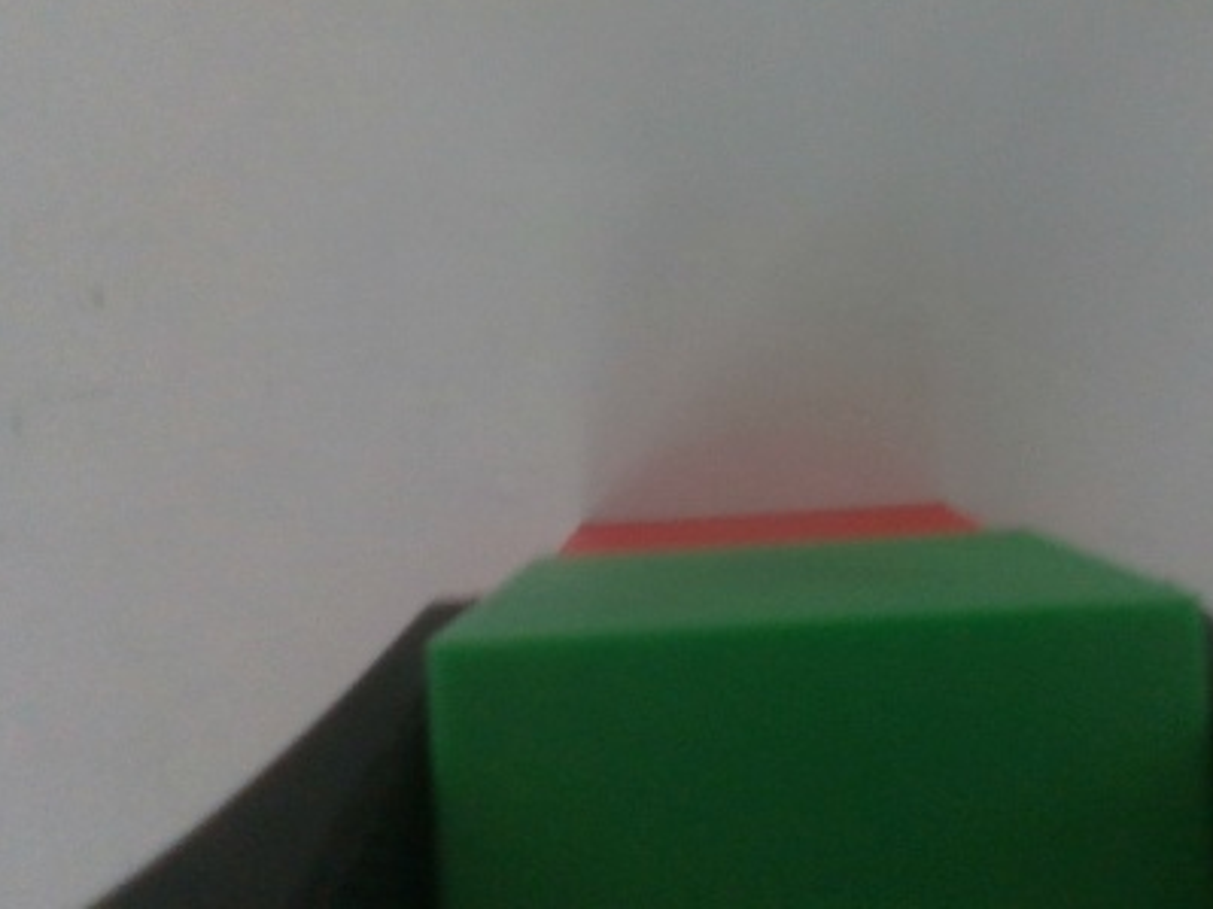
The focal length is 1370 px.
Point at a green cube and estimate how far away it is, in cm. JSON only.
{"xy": [813, 725], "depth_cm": 9.7}
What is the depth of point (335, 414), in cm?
17.9
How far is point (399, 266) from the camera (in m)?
0.178
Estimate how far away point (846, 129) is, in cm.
18.2
